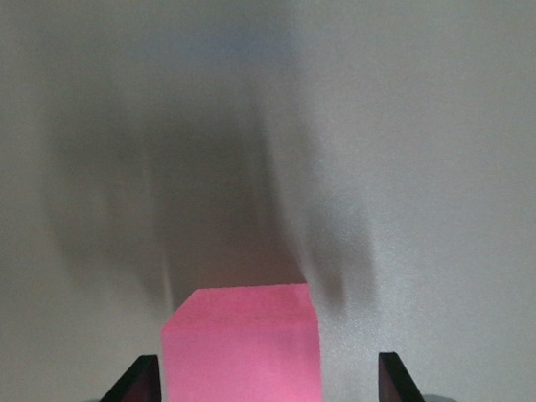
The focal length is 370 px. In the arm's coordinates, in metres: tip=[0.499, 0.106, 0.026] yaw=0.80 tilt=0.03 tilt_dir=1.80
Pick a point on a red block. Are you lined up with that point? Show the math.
Red block: pixel (244, 370)
Spot straight below the gripper: (270, 358)
Gap right in the image ≈ -0.008 m
Gap up in the image ≈ 0.006 m (measured parallel to the ground, though from here the point appears below the landing spot)
Image right, in the arm's axes = (cos(yaw), sin(yaw)) = (cos(0.80), sin(0.80)) = (0.697, 0.717)
Image up, in the arm's axes = (-sin(yaw), cos(yaw)) = (-0.717, 0.697)
Move = gap right × image right + gap up × image up = -0.008 × (0.697, 0.717) + 0.006 × (-0.717, 0.697) = (-0.010, -0.002) m
Goal = tip + move = (0.499, 0.106) + (-0.010, -0.002) = (0.489, 0.104) m
Distance to move = √((-0.010)² + (-0.002)²) = 0.010 m
Lined up (within 0.02 m)? 0.010 < 0.02, so yes
